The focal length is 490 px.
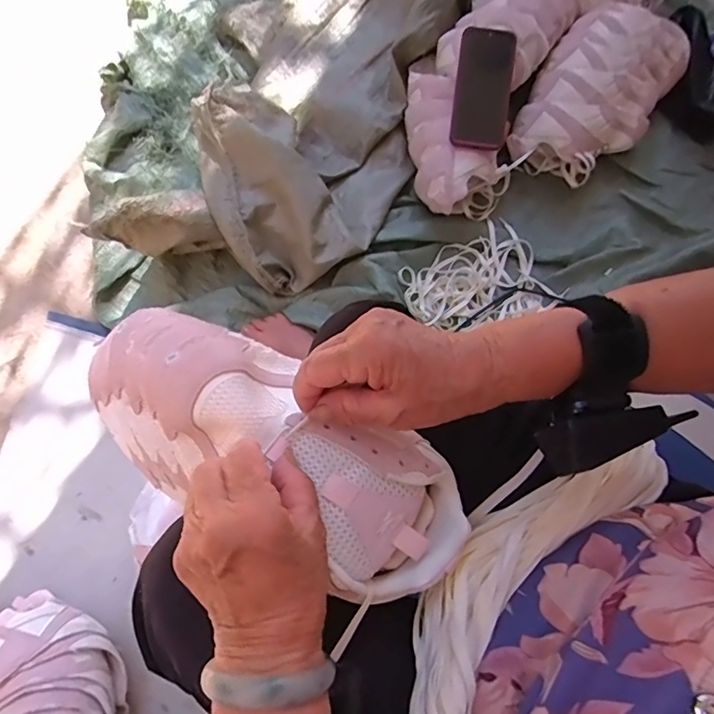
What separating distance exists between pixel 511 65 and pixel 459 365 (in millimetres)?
692

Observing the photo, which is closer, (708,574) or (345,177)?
(708,574)

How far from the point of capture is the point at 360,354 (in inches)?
10.13

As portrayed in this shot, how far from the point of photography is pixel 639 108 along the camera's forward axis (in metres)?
0.867

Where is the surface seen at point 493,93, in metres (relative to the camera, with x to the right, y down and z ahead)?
(0.206, -0.395, 0.770)

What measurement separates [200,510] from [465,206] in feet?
2.452

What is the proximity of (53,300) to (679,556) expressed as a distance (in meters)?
0.912

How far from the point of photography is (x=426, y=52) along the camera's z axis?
33.15 inches

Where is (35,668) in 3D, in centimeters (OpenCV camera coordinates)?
(-38.8, 37.7, 57.4)

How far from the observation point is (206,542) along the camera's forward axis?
0.227m

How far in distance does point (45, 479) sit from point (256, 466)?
67.3cm

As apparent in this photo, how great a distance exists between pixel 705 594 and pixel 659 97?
98.7 centimetres

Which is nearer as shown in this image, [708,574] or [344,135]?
[708,574]

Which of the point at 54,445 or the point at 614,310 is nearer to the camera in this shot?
the point at 614,310

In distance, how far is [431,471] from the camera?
0.319 metres

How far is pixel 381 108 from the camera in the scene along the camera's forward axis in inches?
33.00

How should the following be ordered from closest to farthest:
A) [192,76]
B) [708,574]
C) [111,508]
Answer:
1. [708,574]
2. [111,508]
3. [192,76]

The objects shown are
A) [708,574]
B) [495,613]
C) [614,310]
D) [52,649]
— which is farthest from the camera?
[52,649]

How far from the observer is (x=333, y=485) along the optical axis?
297 millimetres

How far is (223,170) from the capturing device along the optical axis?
2.456ft

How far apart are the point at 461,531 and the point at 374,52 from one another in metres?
0.814

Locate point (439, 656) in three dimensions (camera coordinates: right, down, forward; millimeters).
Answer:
(55, 199, 315)

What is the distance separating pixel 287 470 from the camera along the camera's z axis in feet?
0.922
